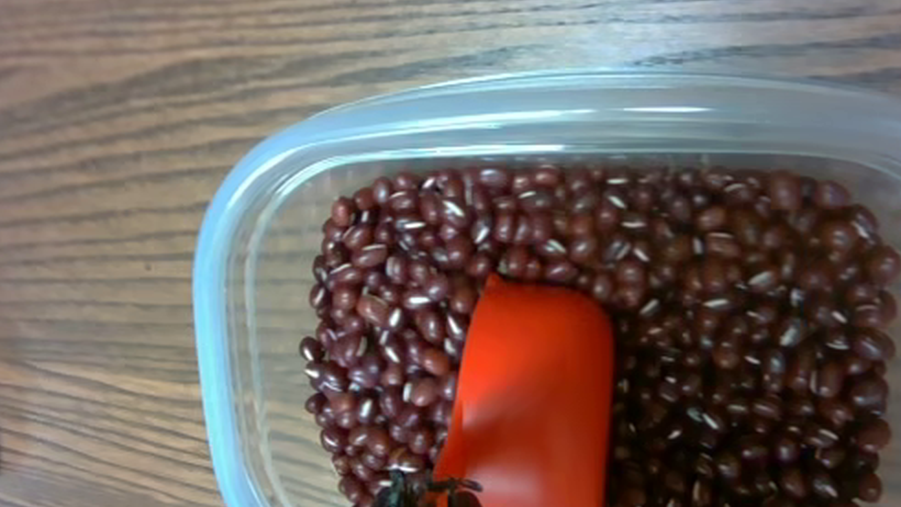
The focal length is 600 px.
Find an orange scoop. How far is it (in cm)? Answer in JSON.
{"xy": [527, 443], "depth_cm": 12.1}
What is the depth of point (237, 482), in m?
0.139
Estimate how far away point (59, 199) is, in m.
0.230
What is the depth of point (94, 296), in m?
0.235
